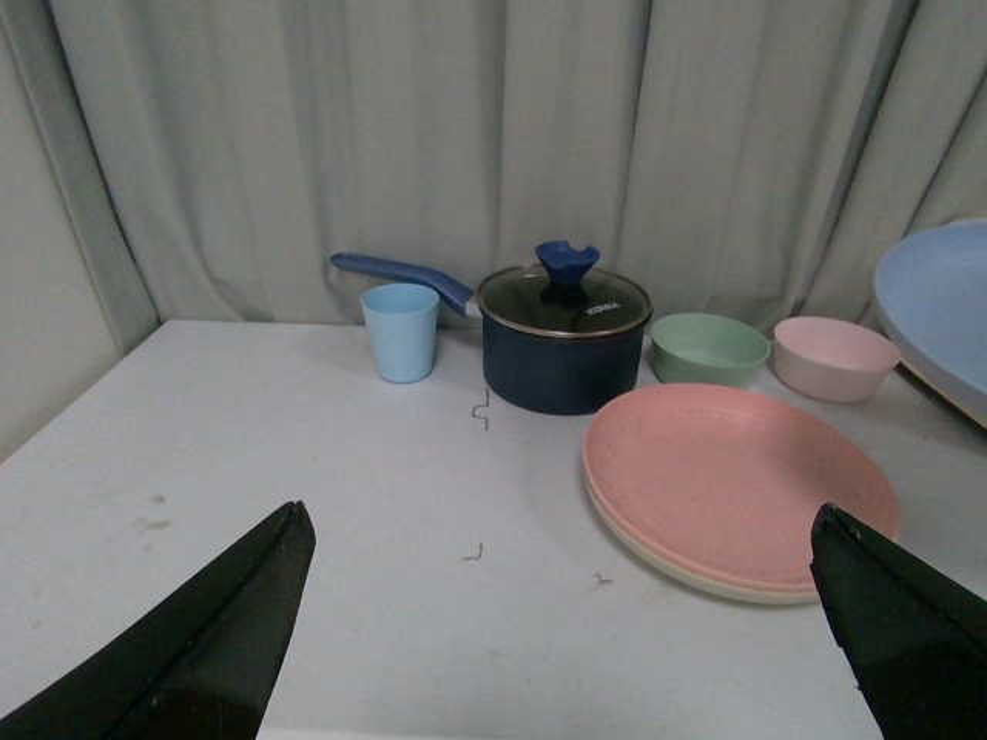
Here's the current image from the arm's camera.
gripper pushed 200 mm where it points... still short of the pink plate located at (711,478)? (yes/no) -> Yes
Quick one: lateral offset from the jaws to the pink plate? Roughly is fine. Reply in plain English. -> Compared with the fingertips, the pink plate sits off to the side by 168 mm right.
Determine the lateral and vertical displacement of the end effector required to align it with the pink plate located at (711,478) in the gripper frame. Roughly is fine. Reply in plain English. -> Aligning the claw with the pink plate located at (711,478) in the end effector's frame takes 168 mm right and 247 mm down.
